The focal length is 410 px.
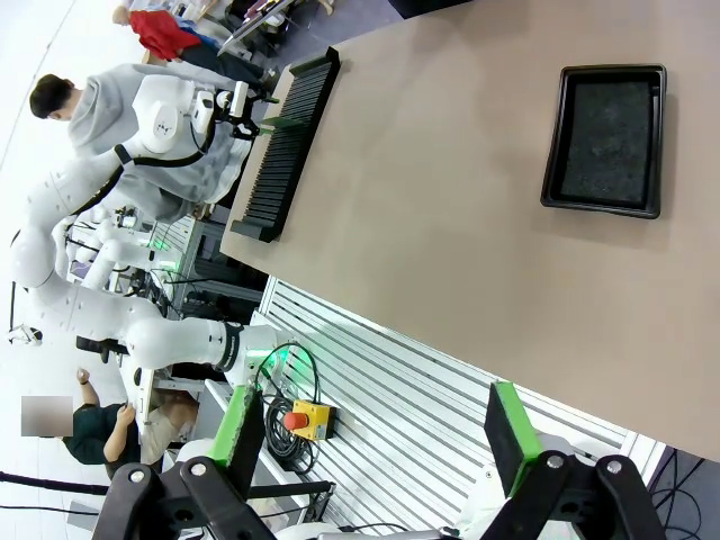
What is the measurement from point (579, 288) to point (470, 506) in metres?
0.392

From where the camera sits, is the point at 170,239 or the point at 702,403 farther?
the point at 170,239

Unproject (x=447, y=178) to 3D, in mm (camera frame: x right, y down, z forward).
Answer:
(124, -145, 566)

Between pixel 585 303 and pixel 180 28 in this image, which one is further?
pixel 180 28

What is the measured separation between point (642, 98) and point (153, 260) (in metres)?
2.037

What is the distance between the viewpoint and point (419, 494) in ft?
2.134

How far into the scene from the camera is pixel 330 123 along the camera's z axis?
0.833 m

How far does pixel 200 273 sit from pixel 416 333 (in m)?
1.744

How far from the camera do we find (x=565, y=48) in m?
0.447

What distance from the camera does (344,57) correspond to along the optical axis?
86.6cm

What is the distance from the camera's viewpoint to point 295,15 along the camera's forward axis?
3562 mm

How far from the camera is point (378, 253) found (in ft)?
2.089

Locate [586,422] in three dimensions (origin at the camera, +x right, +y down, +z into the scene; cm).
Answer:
(31.4, 20.0, 48.0)

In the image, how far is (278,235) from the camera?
34.67 inches

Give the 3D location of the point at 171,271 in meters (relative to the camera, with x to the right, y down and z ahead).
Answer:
(-0.963, -0.036, 1.908)

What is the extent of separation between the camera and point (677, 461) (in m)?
0.832

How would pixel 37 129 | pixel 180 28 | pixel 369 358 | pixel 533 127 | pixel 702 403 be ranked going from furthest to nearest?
pixel 37 129 → pixel 180 28 → pixel 369 358 → pixel 533 127 → pixel 702 403

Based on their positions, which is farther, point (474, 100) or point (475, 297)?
point (474, 100)

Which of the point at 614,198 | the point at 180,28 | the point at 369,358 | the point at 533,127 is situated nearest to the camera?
the point at 614,198

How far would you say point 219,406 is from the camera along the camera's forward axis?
111.1 centimetres

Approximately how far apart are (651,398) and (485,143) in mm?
389

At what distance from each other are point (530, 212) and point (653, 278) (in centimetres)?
17.2

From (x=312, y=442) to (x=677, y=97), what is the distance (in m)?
0.937
